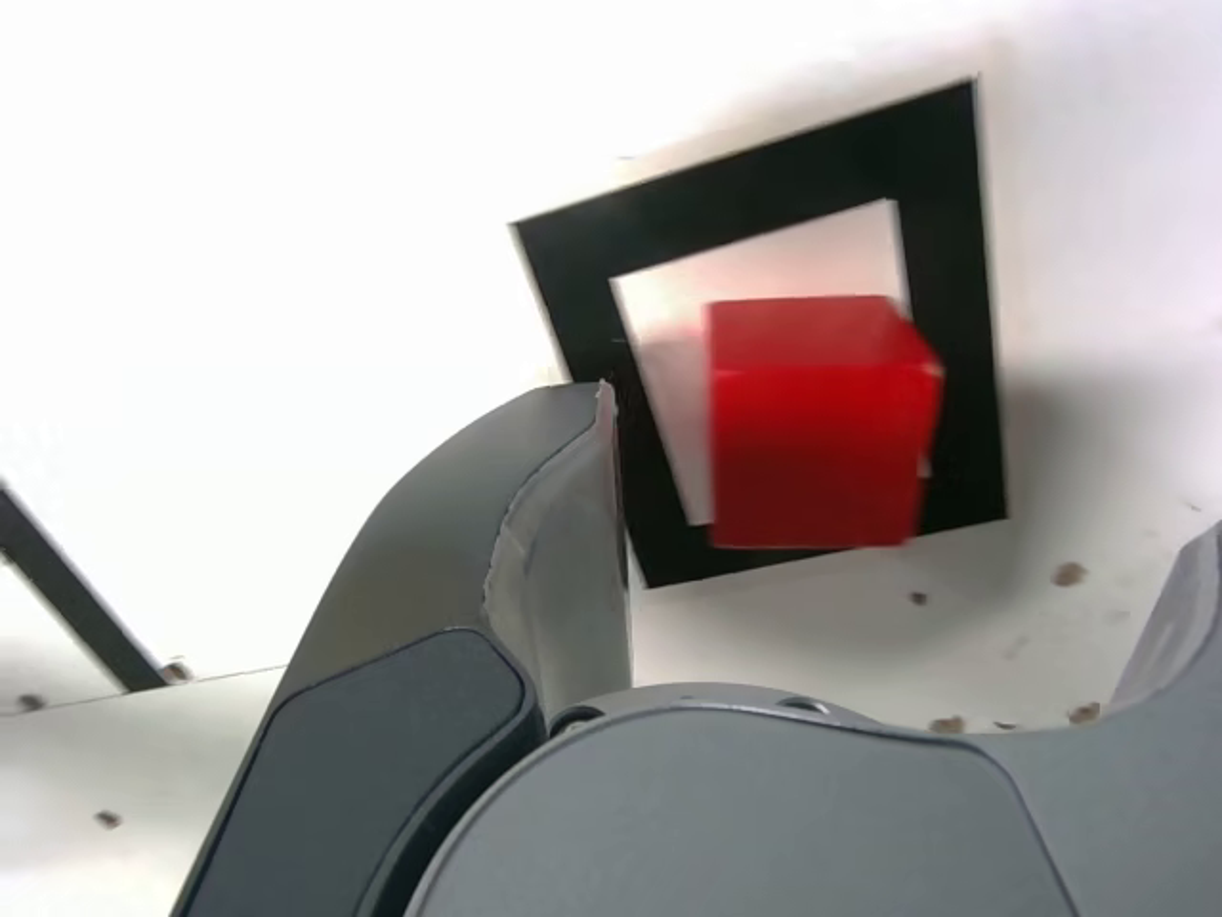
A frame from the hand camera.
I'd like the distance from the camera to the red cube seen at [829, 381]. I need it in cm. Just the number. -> 13.4
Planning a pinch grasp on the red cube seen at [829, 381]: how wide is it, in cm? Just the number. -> 4.0
